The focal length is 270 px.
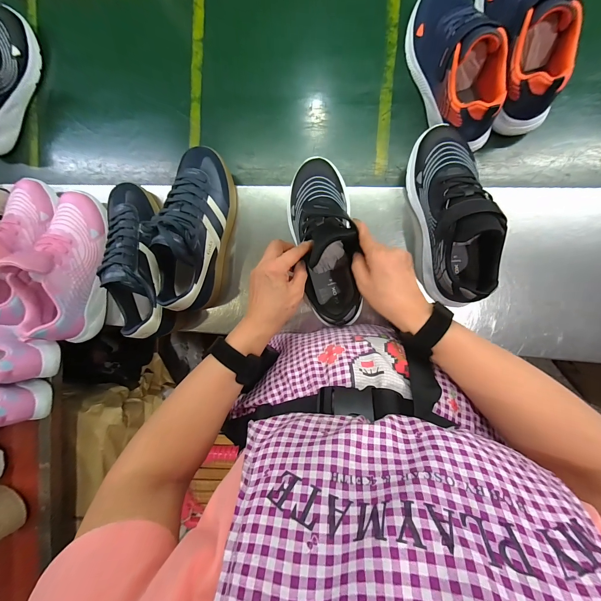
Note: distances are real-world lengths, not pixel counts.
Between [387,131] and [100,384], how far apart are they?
874 mm

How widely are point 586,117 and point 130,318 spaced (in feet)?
2.621

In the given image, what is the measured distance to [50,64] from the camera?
539 mm

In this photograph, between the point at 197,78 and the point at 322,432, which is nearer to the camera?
the point at 322,432

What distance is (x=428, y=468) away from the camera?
0.179 meters

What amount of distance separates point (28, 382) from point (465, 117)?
864 mm

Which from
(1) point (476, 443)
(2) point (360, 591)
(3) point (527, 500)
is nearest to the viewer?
(2) point (360, 591)

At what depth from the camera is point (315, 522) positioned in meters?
0.164

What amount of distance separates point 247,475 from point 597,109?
700 millimetres

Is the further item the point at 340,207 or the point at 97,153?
the point at 97,153

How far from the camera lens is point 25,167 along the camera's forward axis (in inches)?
22.29

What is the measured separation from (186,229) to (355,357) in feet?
0.962

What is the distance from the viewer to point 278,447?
0.689 feet

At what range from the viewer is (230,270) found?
1.739 ft

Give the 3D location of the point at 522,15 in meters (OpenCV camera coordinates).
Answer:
(0.292, -0.374, 0.359)

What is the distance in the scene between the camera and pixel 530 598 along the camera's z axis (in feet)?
0.427

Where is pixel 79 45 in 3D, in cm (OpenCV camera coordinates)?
(-40.6, -46.8, 50.1)

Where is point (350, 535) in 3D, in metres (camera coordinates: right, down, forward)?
(0.029, 0.136, 0.157)

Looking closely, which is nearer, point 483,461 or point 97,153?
point 483,461

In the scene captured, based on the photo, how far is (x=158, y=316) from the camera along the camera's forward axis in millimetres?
438

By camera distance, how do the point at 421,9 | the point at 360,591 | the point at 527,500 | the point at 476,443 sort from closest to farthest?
the point at 360,591 → the point at 527,500 → the point at 476,443 → the point at 421,9

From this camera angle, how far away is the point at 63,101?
21.40 inches

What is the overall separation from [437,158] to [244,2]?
462 mm
